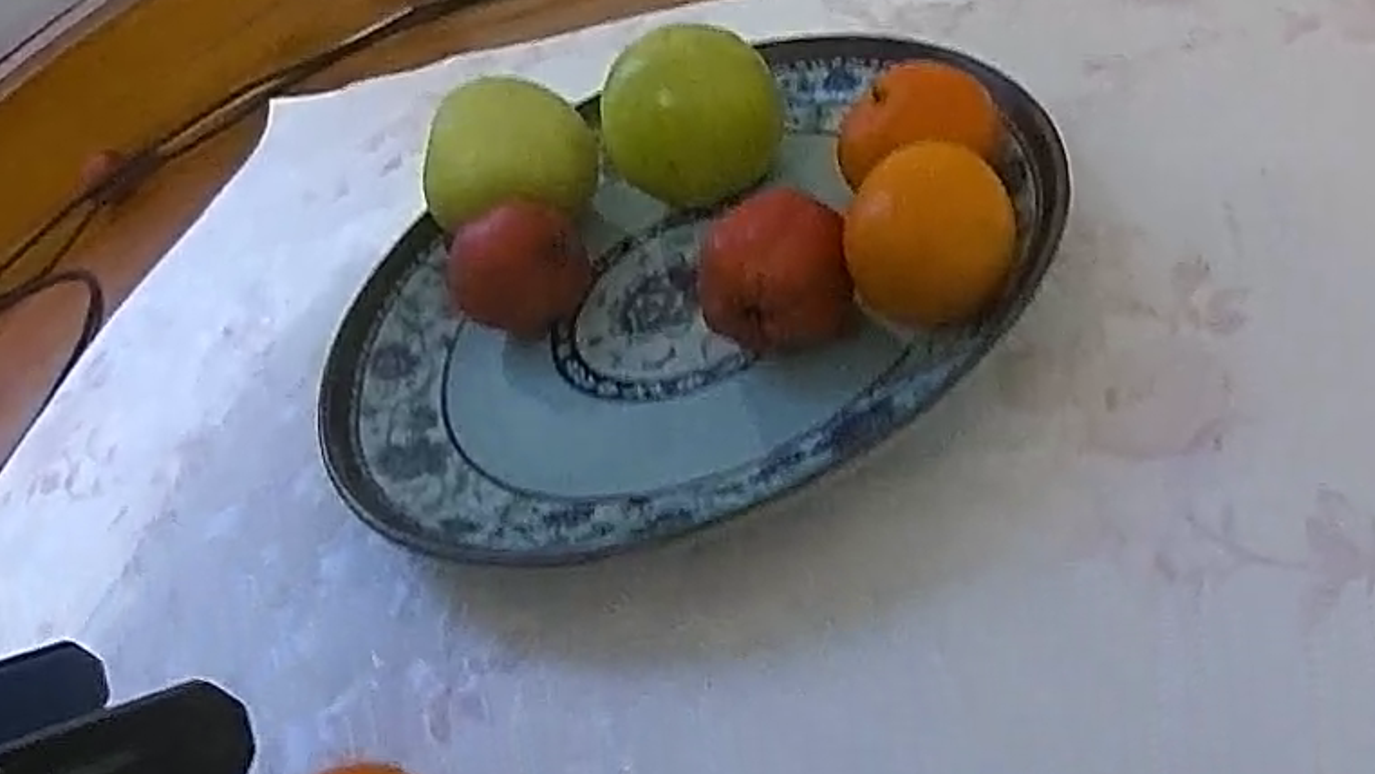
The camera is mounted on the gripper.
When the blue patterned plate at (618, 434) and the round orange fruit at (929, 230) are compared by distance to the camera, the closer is the round orange fruit.
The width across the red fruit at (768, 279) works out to 2.9 cm.
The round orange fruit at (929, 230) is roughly 3.1 cm across.
